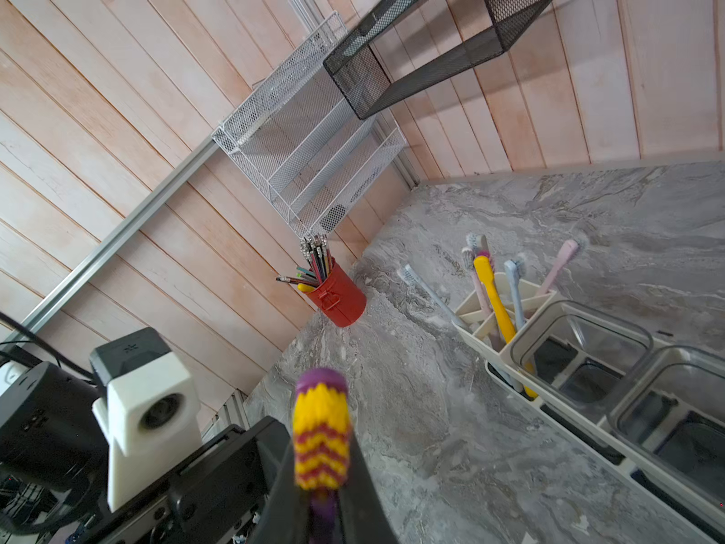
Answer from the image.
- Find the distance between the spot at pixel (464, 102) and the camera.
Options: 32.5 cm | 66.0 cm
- 66.0 cm
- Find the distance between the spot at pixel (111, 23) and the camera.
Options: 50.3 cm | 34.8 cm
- 50.3 cm
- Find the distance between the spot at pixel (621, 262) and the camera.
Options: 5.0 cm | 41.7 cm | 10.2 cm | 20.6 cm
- 41.7 cm
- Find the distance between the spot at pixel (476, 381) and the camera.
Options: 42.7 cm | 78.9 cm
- 42.7 cm
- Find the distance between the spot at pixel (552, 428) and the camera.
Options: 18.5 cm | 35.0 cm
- 35.0 cm
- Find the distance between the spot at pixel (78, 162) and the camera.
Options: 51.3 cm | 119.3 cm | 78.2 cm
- 51.3 cm
